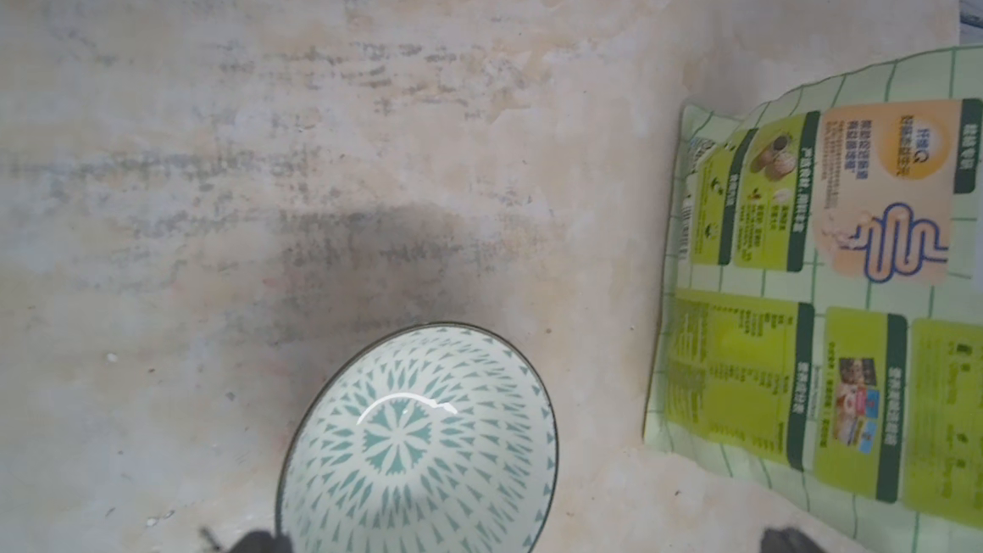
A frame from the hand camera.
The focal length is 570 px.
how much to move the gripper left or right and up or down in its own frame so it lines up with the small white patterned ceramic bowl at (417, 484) 4.0 cm to the left; 13.6 cm down.
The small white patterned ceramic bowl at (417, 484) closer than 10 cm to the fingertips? No.
